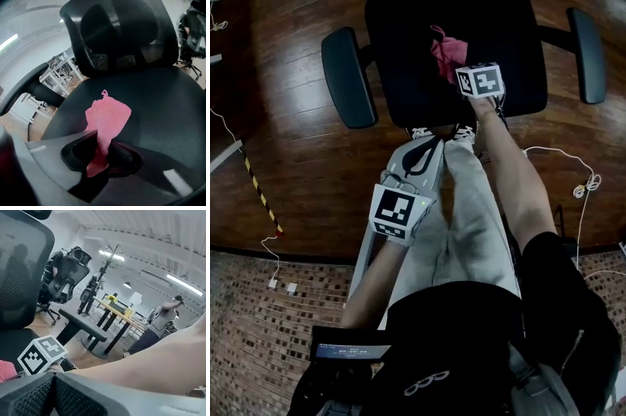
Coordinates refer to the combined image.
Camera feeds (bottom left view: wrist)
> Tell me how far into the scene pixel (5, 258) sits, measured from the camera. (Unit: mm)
Close to 308 millimeters.
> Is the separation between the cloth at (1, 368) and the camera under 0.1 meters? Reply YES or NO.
NO.
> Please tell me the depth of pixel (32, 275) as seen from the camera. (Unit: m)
0.441 meters or so.
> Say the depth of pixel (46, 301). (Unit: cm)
172.0 centimeters.
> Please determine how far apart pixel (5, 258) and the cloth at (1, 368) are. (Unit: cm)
Approximately 38.7 centimeters.
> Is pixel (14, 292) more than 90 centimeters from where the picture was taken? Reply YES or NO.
NO.
